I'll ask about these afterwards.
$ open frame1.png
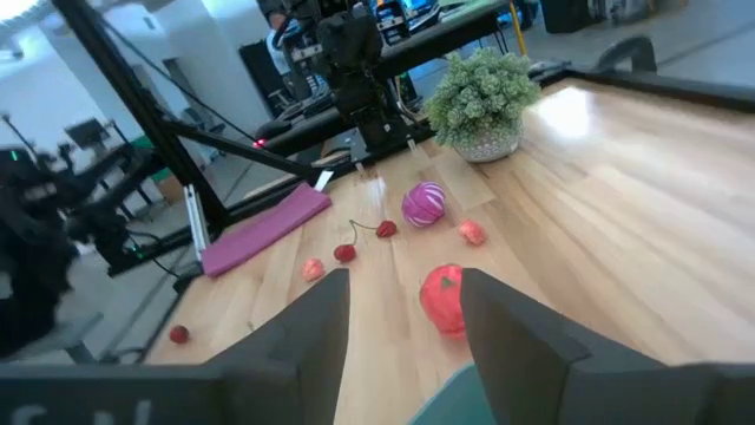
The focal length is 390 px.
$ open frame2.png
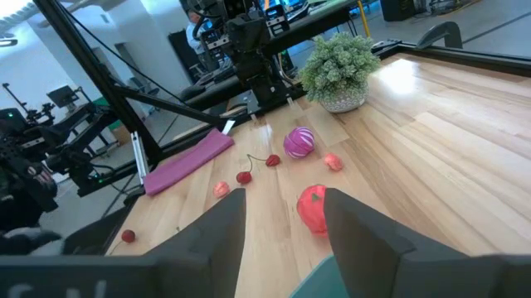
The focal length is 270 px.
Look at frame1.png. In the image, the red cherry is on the left.
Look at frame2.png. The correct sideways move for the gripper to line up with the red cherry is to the left.
